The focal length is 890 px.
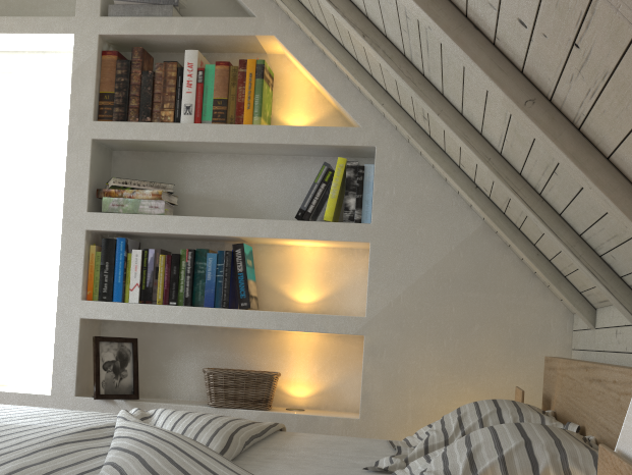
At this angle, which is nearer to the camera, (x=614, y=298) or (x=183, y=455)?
(x=183, y=455)

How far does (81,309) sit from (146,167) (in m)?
0.61

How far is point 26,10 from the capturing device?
11.9ft

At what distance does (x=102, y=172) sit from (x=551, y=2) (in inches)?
100

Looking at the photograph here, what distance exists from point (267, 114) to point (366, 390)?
1.08 m

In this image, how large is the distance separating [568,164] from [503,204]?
1.07 metres

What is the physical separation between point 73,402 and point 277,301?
828 millimetres

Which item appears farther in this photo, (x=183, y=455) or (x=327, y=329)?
(x=327, y=329)

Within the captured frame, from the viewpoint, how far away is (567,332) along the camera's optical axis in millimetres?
2965

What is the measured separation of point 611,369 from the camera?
5.30ft

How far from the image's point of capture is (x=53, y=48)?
11.6 feet

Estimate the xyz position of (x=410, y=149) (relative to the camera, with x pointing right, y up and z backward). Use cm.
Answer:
(32, 30, -312)

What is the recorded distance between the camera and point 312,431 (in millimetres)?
3052

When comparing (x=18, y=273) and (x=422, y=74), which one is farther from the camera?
(x=18, y=273)

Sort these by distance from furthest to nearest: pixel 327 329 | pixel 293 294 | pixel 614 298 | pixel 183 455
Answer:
pixel 293 294 > pixel 327 329 > pixel 614 298 > pixel 183 455

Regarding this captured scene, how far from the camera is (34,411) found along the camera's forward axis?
8.41 feet

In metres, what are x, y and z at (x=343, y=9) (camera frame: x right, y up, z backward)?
(0.06, 0.51, -2.07)

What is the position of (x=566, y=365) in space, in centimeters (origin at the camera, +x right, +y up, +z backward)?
(63, -32, -224)

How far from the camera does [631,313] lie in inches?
74.9

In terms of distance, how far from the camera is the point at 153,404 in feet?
10.3

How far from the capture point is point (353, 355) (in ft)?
10.7

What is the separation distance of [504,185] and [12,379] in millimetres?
2274

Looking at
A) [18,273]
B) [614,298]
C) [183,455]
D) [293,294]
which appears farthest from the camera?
[18,273]
